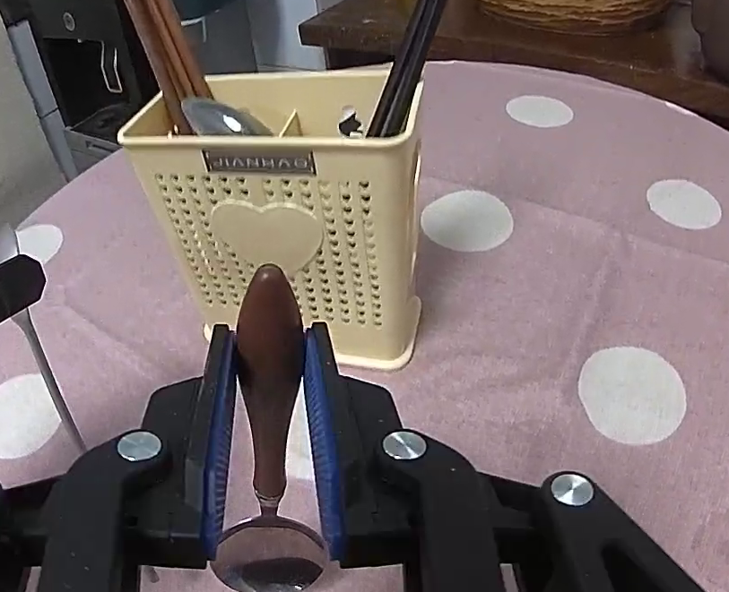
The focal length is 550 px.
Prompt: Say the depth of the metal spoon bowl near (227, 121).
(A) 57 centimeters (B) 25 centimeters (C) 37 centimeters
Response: (B) 25 centimeters

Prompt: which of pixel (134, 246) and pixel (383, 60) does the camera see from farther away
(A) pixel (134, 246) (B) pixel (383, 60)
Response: (B) pixel (383, 60)

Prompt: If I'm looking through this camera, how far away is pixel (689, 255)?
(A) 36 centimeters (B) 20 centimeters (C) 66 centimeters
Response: (A) 36 centimeters

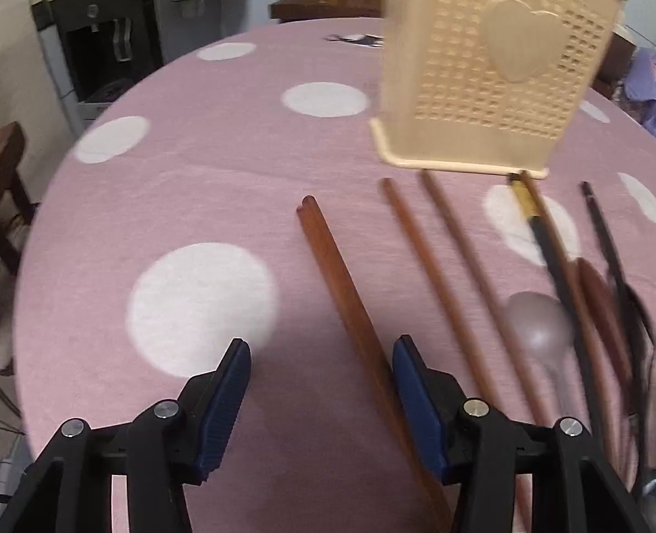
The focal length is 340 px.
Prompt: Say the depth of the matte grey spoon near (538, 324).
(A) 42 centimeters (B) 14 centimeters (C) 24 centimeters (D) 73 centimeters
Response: (B) 14 centimeters

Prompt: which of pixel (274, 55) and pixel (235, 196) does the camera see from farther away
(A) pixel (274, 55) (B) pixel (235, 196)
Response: (A) pixel (274, 55)

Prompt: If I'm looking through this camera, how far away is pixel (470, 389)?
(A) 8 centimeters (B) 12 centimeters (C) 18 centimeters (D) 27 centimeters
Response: (B) 12 centimeters

